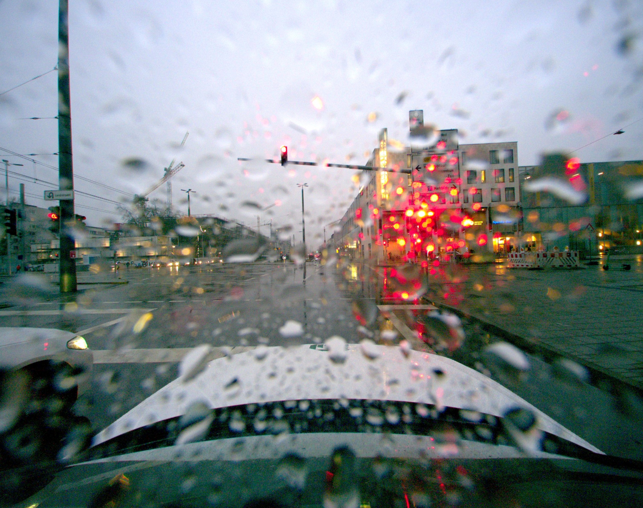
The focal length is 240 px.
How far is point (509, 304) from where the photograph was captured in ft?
20.1

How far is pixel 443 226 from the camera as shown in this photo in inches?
1883

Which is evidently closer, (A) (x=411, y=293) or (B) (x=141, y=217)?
(A) (x=411, y=293)

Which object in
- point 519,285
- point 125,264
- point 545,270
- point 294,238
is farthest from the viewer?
point 125,264

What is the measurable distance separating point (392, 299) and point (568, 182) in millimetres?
61854

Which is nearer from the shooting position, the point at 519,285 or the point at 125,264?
the point at 519,285

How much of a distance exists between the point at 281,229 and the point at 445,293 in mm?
33648

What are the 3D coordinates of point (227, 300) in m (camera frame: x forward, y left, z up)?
(8.10, 3.32, -1.58)

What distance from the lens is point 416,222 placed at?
1087 centimetres

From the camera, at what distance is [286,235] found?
39.5 meters

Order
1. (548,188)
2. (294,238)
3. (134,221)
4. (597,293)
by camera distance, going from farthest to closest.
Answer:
(134,221) → (548,188) → (294,238) → (597,293)

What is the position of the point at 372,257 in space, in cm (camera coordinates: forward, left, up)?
(5086, -988, -102)

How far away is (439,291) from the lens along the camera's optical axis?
29.3ft

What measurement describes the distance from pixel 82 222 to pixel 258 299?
9256mm

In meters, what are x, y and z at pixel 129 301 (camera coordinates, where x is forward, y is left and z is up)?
(7.90, 6.46, -1.58)

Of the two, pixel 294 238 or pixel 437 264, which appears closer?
pixel 437 264

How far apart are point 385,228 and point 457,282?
126 feet

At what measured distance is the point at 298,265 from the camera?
131 feet

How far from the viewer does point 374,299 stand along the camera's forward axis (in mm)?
7708

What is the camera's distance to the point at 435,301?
722 centimetres

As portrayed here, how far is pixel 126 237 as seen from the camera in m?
66.5

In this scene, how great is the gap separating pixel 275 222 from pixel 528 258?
3221 cm

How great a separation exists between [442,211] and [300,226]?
93.0 ft
